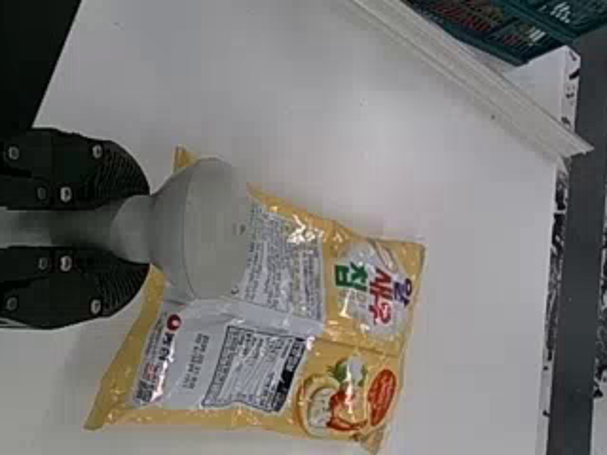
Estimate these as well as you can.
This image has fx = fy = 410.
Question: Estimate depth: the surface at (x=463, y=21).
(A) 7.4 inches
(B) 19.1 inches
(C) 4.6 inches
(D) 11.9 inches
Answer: B

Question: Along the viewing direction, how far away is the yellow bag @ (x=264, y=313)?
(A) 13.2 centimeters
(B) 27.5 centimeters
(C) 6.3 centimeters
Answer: B

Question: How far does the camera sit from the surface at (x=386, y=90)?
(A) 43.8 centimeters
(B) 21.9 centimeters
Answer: A

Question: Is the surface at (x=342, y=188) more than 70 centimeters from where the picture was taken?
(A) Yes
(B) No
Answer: B

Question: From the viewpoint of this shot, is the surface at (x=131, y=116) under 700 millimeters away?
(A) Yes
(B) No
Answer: A

